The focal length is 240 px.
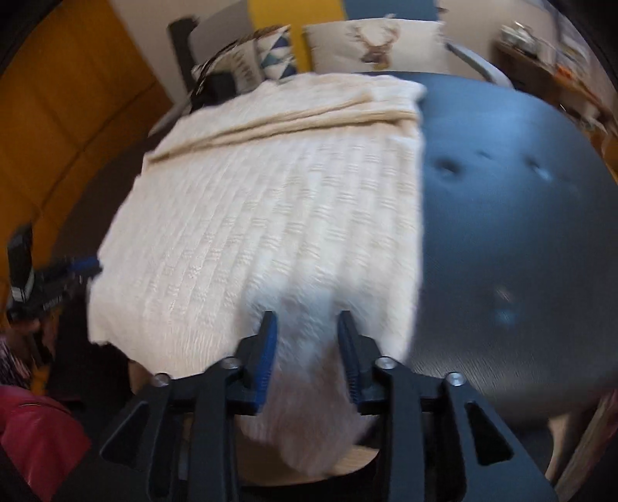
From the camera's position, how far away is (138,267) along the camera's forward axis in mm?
224

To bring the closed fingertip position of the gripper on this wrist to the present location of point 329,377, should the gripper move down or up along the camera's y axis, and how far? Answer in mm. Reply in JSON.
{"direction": "down", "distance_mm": 29}

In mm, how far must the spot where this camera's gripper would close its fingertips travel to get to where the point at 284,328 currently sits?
19

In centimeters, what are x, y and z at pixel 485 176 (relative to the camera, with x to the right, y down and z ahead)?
(18.1, -8.2, 17.6)

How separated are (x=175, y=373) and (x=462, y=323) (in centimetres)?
21.2

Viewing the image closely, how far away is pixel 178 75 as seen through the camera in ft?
3.538

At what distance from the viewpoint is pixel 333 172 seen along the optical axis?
0.202 meters

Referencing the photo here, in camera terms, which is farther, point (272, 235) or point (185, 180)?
point (185, 180)

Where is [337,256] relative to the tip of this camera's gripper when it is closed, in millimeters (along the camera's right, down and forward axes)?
(21, -37, 28)

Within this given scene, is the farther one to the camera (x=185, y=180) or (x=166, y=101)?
(x=166, y=101)

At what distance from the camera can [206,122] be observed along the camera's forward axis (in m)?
0.333

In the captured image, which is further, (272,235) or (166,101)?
(166,101)

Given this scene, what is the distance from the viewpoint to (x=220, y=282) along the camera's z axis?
17.4 centimetres

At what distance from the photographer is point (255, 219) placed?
19.7 cm

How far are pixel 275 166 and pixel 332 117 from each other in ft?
0.302

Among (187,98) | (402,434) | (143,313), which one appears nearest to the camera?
(402,434)

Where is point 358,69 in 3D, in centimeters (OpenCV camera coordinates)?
(18.7, -65.4, 61.8)

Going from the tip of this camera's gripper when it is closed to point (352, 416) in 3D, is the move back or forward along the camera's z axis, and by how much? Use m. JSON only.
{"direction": "back", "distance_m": 0.023}

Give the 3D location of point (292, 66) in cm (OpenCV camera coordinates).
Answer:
(-4.9, -74.4, 70.1)

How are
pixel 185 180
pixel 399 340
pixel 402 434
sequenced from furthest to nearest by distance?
pixel 185 180 → pixel 399 340 → pixel 402 434

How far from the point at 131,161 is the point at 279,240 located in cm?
67.6

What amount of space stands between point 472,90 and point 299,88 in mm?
319

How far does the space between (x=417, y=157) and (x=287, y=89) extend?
280mm

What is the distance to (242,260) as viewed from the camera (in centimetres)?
17.8

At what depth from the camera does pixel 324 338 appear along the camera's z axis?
0.130 meters

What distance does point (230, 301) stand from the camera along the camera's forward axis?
0.163 metres

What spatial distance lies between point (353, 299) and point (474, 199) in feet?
0.485
